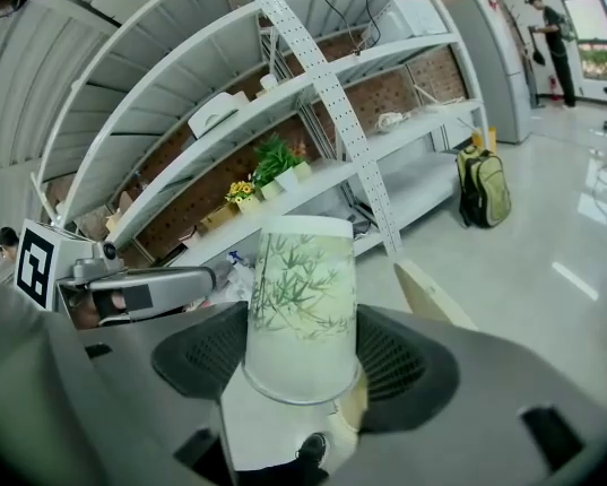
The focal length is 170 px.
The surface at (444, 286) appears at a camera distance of 66.9 cm.
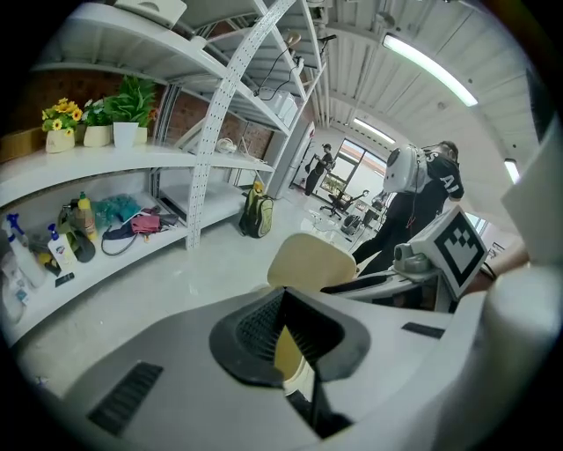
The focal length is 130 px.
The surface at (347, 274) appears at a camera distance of 27.0 cm.
